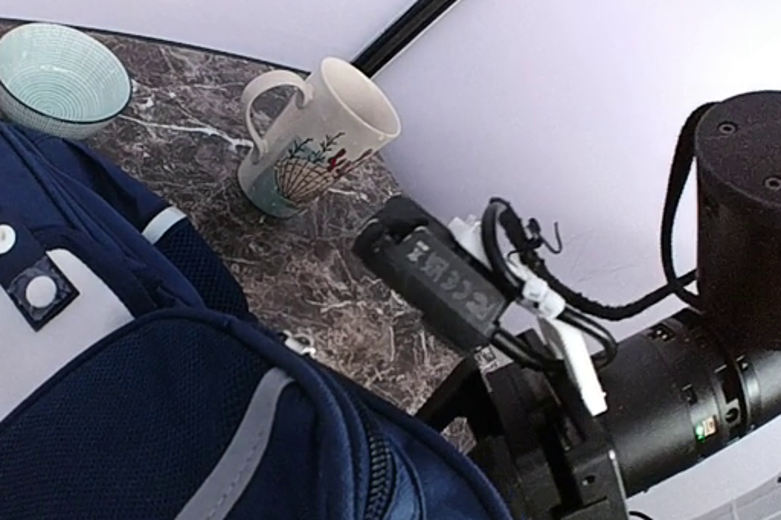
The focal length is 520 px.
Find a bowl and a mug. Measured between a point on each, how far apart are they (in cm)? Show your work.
Bowl: pixel (58, 84), depth ≈ 35.0 cm
Mug: pixel (336, 119), depth ≈ 40.0 cm
Difference across the image ≈ 21.9 cm
Depth difference = 40.0 - 35.0 = 5.0 cm
Distance = √(difference across the image² + depth difference²) = √(21.9² + 5.0²) = 22.5 cm
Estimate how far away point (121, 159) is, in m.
0.398
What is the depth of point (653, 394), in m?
0.149
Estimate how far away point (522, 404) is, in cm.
17.0
